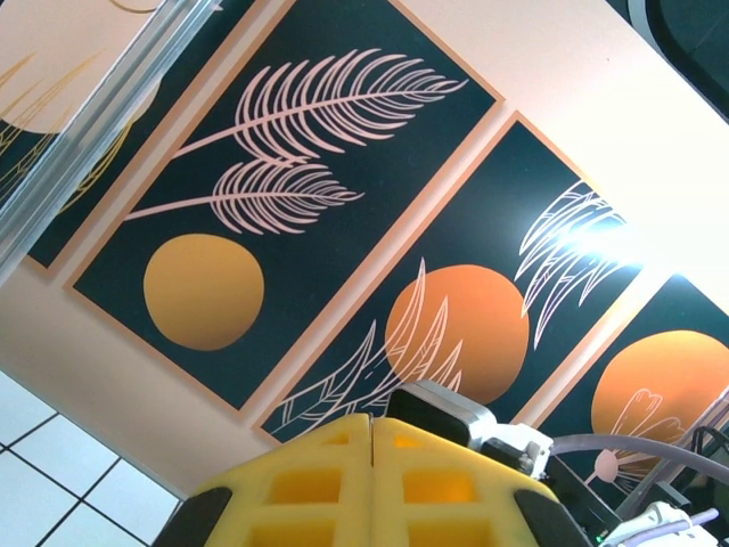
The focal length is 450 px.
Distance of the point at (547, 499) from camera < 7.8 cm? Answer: yes
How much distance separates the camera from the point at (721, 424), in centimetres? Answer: 71.9
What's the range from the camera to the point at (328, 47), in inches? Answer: 25.1
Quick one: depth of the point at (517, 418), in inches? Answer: 28.6
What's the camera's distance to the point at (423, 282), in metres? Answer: 0.688
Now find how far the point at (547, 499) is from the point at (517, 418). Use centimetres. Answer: 72.9
